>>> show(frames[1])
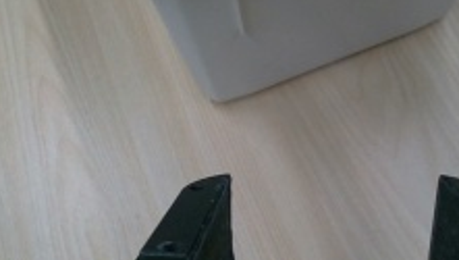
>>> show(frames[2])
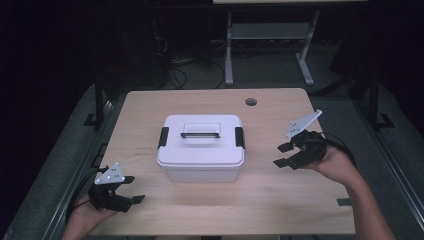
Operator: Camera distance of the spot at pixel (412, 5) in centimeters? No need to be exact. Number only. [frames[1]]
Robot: 23
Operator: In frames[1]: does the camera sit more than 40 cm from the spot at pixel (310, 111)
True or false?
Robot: False.
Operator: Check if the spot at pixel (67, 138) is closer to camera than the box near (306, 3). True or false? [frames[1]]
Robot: False.
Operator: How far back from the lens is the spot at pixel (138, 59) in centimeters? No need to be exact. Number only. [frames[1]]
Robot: 28
